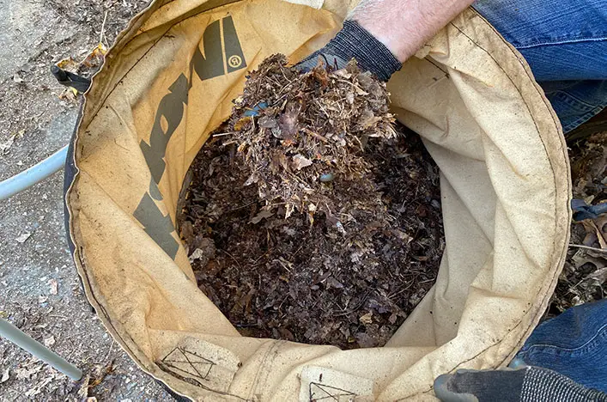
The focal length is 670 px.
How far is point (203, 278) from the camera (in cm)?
85.1
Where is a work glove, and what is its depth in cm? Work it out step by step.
Location: (355, 50)
Edges: (299, 63), (402, 64)
Size in the image = √((402 - 299)² + (64 - 63)²) = 103 px
True size ≈ 11.0 cm
Distance = focal length · true size / size in the image = 670 · 11.0 / 103 = 71.6 cm
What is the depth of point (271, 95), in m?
0.682
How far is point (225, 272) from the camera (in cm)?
87.1
